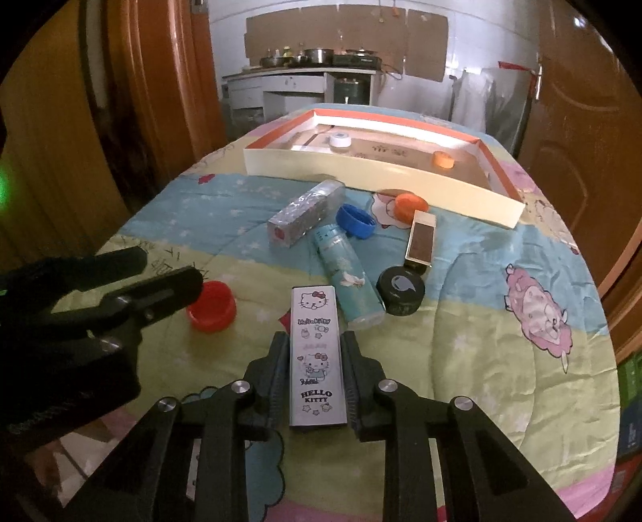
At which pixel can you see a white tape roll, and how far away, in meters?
(340,141), 0.290 meters

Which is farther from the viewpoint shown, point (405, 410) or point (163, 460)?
point (405, 410)

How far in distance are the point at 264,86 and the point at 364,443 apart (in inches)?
81.03

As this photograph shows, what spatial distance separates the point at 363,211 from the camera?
190mm

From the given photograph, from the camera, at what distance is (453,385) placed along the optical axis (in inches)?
4.18

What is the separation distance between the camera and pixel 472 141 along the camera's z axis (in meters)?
0.310

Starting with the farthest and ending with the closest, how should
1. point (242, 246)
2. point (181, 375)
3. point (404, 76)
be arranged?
point (404, 76) → point (242, 246) → point (181, 375)

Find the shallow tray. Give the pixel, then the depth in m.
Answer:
[380,173], 0.209 m

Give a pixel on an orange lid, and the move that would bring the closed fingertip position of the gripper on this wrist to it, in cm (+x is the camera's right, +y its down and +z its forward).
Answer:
[444, 159], offset (16.0, -18.3, 12.9)

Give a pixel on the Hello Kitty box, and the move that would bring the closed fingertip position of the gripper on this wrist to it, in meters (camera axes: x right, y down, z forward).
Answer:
(317, 353), offset (-0.001, 0.000, -0.018)

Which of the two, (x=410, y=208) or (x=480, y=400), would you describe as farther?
(x=410, y=208)

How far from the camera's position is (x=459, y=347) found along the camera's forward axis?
0.120 m

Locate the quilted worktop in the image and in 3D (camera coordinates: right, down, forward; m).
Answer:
(461, 361), at (0.080, 0.048, 0.114)

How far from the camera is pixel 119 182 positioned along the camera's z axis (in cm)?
21.0

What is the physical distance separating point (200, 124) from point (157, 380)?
343 millimetres

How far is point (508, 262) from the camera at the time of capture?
162 millimetres

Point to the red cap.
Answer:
(211,306)

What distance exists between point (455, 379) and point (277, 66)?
2049 mm

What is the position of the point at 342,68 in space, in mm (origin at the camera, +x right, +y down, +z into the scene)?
(171, -1344, 1194)

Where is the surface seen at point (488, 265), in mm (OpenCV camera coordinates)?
(135, -8, 160)

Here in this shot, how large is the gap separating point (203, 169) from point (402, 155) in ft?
0.860

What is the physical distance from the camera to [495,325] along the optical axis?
0.126 m

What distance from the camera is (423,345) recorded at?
123 mm
